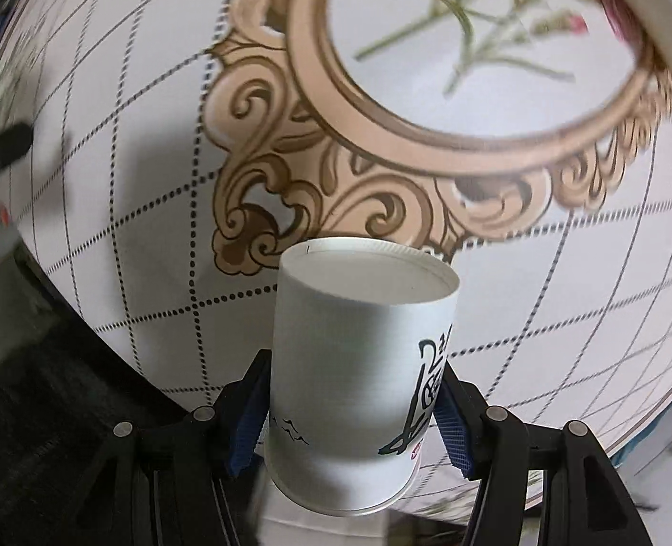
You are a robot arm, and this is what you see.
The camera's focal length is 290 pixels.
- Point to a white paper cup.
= (356, 376)
